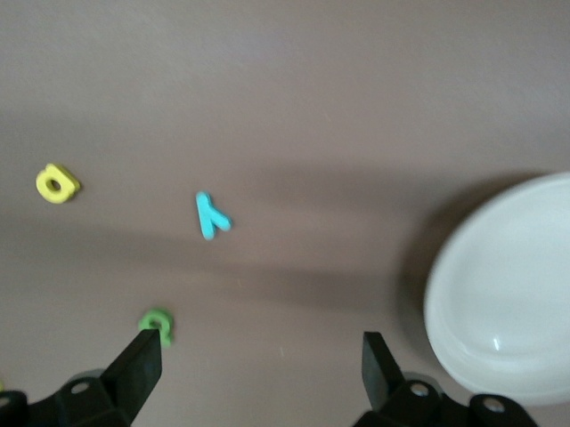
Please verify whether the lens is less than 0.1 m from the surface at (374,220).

No.

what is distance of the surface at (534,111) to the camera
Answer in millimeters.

About 252 mm.

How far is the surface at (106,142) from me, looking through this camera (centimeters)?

About 25.4 cm.

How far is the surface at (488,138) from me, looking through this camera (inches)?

About 10.1 in.

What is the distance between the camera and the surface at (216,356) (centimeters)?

About 31.1 cm.

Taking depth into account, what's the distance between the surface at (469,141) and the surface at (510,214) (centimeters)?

About 6.6 cm.

